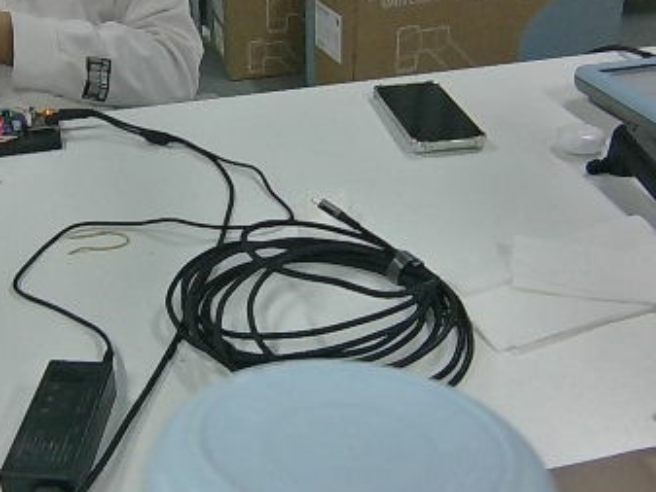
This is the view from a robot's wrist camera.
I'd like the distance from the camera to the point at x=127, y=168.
0.903 m.
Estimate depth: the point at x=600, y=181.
0.882 m.
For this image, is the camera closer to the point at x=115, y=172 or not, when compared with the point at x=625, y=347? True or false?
False.
